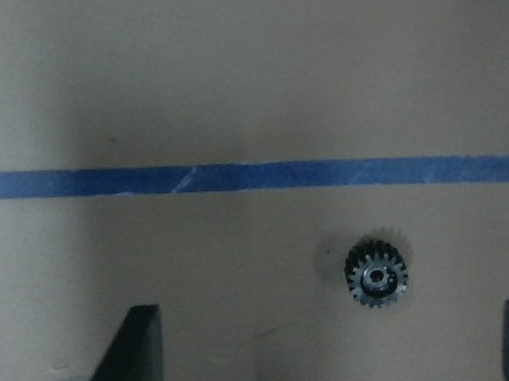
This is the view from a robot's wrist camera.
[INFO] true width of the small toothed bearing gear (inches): 0.9
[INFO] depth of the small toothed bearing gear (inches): 8.0
